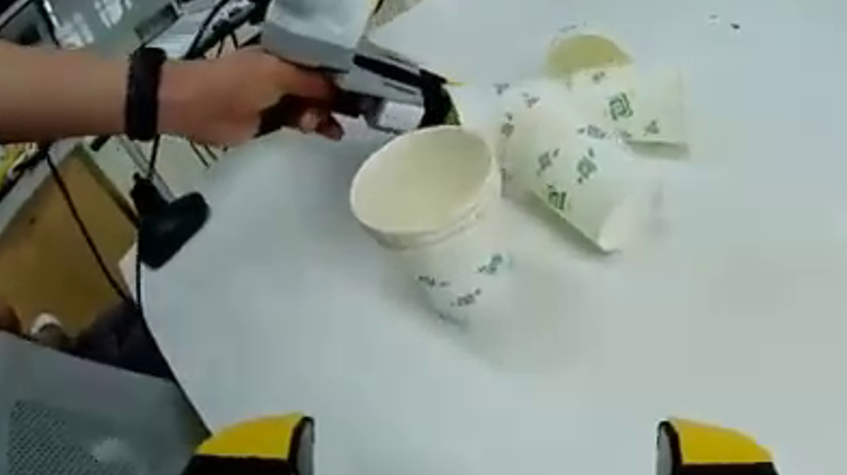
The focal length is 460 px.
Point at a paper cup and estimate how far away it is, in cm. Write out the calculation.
Location: (424, 195)
Endpoints: (399, 262), (500, 178)
Size in the image = sqrt((500 - 399)**2 + (262 - 178)**2) = 131 px
True size ~ 6.3 cm
Depth = focal length * true size / size in the image = 460 * 6.3 / 131 = 22.1 cm
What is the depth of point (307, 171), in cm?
42.6
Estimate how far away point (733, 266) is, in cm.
24.1
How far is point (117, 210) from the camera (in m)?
1.332
